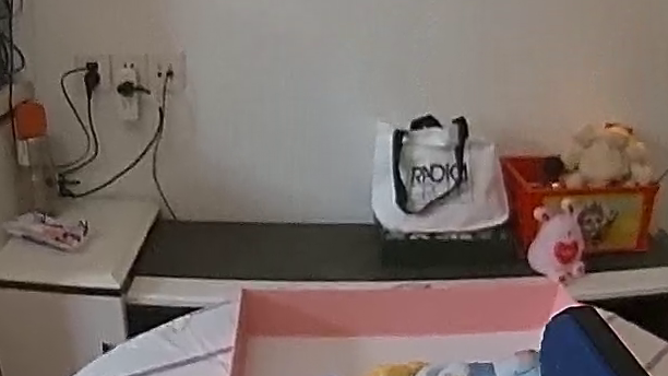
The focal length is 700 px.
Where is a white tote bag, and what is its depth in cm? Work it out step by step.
Position in the image: (436, 178)
Edges: (373, 176), (499, 171)
Size in pixels = √((499 - 373)² + (176 - 171)²) = 126 px
True size ≈ 29.0 cm
Distance = focal length × true size / size in pixels = 700 × 29.0 / 126 = 161.1 cm
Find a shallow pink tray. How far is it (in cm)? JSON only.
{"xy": [490, 306], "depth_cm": 60.9}
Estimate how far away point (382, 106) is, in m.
1.601
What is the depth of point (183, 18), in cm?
158.6
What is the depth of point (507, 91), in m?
1.572
